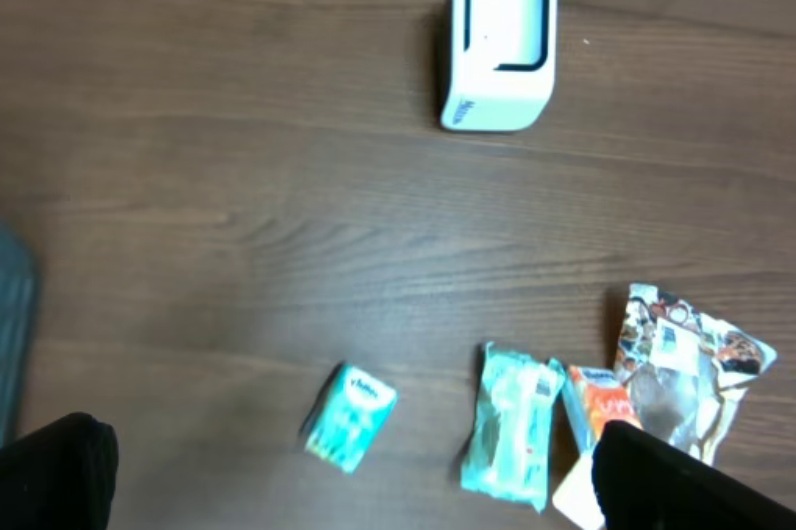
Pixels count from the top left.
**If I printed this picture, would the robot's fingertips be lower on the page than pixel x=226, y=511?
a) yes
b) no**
b

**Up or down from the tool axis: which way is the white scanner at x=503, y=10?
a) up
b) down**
a

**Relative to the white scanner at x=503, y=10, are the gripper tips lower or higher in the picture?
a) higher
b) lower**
b

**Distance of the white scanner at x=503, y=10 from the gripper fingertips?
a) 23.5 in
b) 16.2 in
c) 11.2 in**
b

